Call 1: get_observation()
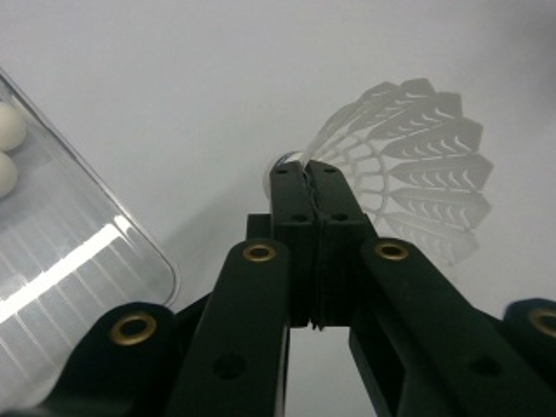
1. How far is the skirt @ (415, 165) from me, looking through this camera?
6.0 inches
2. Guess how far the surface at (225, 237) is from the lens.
8.2 inches
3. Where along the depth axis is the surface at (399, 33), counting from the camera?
11.6 inches
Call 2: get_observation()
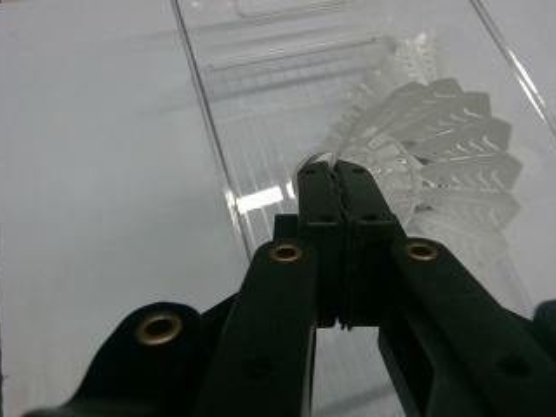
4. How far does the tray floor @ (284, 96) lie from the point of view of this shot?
10.2 inches
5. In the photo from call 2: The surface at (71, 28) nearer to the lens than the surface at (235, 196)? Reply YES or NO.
NO
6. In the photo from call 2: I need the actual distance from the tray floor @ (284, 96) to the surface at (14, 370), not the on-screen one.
8.5 inches
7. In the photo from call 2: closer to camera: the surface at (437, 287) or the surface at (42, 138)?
The surface at (437, 287)
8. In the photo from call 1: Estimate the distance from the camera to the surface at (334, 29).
11.3 inches
